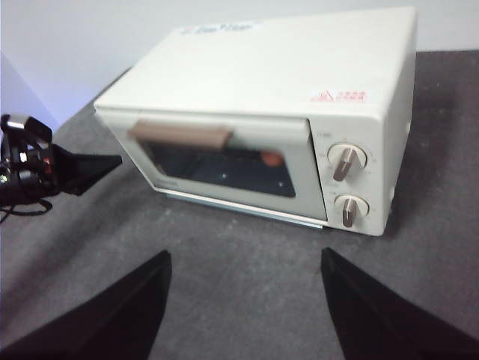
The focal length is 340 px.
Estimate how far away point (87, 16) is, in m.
0.917
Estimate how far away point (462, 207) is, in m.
0.425
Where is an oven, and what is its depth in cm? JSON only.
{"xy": [263, 113], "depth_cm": 32.5}
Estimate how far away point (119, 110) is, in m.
0.423
